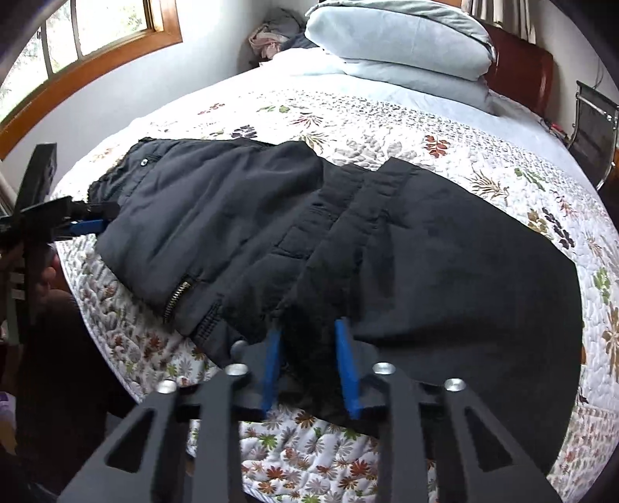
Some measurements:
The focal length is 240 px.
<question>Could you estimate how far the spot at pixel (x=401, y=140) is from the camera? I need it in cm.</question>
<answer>39.2 cm.</answer>
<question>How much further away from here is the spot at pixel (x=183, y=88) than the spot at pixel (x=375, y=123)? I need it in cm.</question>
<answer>74.9 cm.</answer>
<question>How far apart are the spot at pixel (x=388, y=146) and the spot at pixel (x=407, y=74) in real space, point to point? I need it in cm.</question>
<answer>58.1 cm.</answer>
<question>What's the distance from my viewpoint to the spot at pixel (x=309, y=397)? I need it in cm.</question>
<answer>13.4 cm.</answer>
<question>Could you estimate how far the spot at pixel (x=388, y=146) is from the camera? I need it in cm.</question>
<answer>37.7 cm.</answer>
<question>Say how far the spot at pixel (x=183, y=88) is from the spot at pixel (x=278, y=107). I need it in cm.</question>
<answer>137.0 cm.</answer>
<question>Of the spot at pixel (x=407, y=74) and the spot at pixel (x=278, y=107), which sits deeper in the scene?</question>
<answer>The spot at pixel (x=407, y=74).</answer>
